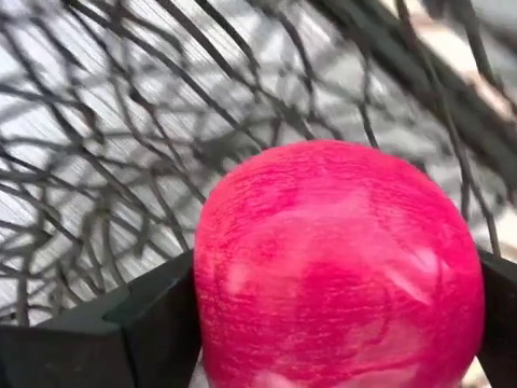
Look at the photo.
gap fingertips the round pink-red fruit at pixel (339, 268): 1.6in
